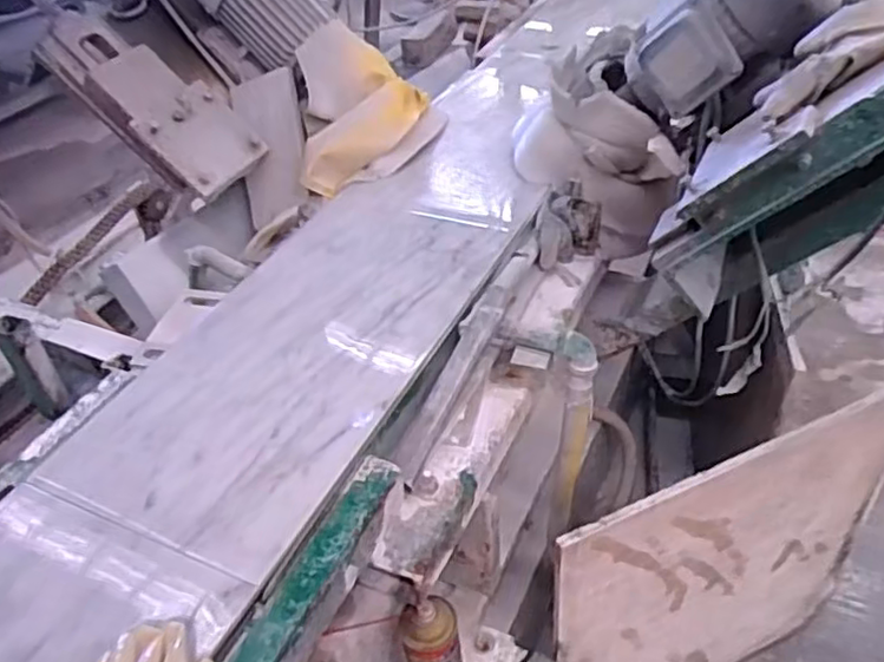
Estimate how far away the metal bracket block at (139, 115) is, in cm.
98.8
